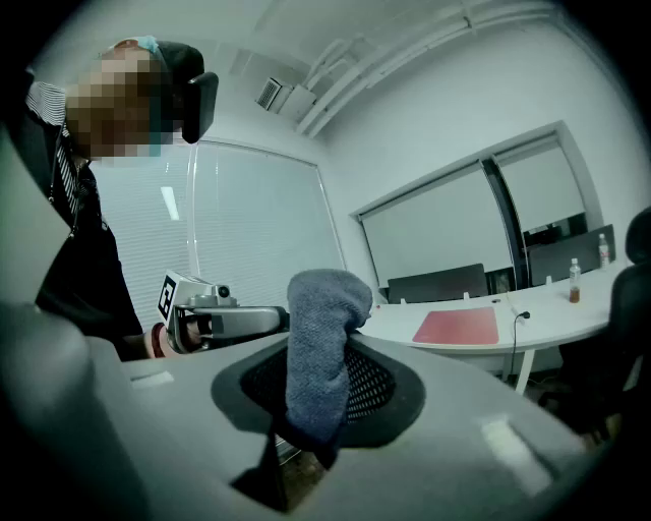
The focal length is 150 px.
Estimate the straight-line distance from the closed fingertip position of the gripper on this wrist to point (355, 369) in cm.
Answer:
3.9

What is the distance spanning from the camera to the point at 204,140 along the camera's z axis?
77.3cm

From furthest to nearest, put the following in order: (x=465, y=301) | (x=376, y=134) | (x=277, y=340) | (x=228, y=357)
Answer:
1. (x=376, y=134)
2. (x=465, y=301)
3. (x=277, y=340)
4. (x=228, y=357)

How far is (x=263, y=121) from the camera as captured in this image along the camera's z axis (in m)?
1.09

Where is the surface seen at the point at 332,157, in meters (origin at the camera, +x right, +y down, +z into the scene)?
(0.069, -1.131, 1.536)

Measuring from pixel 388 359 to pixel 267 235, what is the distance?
3.455 ft

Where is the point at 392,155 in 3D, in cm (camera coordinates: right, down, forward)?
(55.9, -87.2, 109.6)

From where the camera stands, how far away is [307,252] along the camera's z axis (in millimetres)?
1178

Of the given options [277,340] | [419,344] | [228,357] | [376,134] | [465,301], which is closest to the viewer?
[228,357]

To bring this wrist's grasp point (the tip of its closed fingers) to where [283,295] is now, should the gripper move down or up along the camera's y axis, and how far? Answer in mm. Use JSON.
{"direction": "down", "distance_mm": 203}

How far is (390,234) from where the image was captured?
4.219 feet

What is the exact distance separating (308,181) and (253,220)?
2.107 ft

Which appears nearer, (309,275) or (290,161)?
(309,275)

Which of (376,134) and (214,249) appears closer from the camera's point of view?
(214,249)

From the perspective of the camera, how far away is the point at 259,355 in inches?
2.70

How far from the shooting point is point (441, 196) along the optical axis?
0.97 metres

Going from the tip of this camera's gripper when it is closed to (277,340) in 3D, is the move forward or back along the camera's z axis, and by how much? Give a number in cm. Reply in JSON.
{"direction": "back", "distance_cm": 2.2}

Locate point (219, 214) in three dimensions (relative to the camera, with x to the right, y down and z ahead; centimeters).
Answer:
(-66.5, -27.5, 82.6)

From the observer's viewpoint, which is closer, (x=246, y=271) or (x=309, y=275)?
(x=309, y=275)

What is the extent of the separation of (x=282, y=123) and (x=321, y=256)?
1.40 m

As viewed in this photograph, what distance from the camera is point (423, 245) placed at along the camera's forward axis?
3.615ft

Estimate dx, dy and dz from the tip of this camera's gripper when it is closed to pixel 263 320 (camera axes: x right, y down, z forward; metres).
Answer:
(-0.051, 0.005, 0.026)

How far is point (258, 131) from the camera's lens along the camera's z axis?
3.456ft

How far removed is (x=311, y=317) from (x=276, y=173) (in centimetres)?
131.3

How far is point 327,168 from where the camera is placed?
4.800ft

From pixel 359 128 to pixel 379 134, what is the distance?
0.27m

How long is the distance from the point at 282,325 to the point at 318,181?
4.809ft
